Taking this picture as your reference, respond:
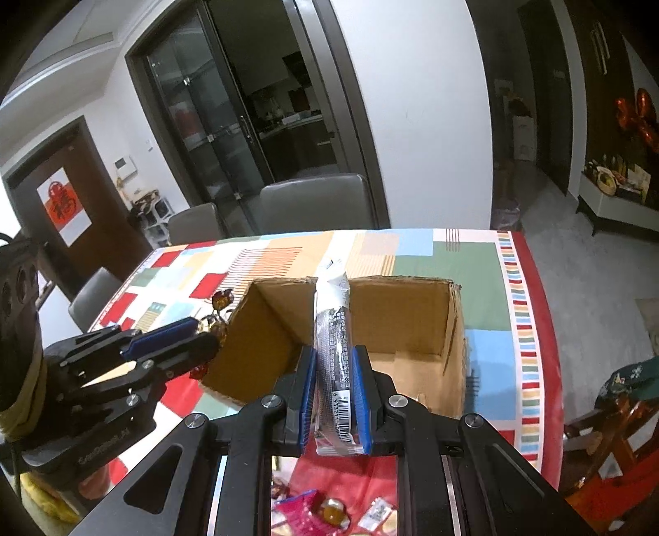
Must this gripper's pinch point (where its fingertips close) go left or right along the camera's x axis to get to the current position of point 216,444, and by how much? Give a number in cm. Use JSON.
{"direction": "left", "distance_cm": 3.7}

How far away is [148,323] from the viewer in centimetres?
58.2

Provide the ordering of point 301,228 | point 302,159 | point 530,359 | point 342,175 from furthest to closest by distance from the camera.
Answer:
1. point 302,159
2. point 301,228
3. point 342,175
4. point 530,359

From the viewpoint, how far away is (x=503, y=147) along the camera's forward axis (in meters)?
2.32

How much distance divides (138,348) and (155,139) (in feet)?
6.99

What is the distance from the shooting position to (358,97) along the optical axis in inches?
37.55

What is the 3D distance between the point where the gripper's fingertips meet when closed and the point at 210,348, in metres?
0.08

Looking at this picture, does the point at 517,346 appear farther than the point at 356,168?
No

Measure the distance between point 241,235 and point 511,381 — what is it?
2150 mm

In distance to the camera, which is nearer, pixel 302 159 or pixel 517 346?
pixel 517 346

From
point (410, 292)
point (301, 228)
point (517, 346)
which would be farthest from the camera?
point (301, 228)

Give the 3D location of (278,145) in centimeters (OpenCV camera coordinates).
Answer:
(-75.2, -189.8, 306.8)

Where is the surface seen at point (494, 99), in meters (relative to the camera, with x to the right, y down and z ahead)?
(1.970, -2.248, 2.001)

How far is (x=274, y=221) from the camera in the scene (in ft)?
2.48

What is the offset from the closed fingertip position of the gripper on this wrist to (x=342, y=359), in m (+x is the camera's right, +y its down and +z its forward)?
(0.003, -0.003, -0.019)

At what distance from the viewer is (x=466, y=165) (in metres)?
1.03

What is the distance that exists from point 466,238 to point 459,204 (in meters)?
0.88

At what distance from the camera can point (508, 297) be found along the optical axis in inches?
13.72

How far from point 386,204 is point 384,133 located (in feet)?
1.35

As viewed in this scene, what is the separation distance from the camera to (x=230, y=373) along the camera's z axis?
254mm

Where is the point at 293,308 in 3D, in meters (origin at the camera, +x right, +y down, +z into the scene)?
(-0.051, 0.031, 0.316)

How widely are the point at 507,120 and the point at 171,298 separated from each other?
3.60 metres

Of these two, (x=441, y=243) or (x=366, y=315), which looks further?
(x=441, y=243)

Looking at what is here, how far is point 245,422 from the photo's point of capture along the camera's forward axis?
66mm

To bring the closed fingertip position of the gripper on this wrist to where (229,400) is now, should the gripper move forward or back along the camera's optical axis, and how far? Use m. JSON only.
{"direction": "forward", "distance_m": 0.065}

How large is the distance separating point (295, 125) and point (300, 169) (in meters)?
0.71

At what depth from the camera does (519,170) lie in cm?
208.8
